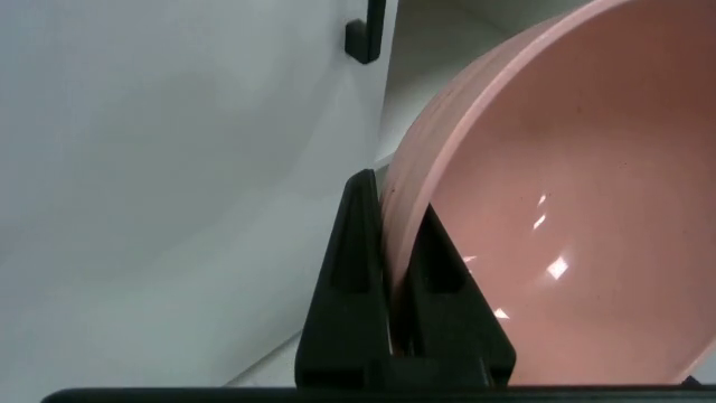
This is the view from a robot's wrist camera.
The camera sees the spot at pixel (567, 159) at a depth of 15.7 cm.
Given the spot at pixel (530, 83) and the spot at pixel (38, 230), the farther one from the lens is the spot at pixel (38, 230).
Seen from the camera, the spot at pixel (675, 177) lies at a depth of 14.9 cm.
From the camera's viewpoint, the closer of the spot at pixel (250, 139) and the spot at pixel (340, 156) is the spot at pixel (250, 139).
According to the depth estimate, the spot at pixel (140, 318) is 30.5 cm from the camera.
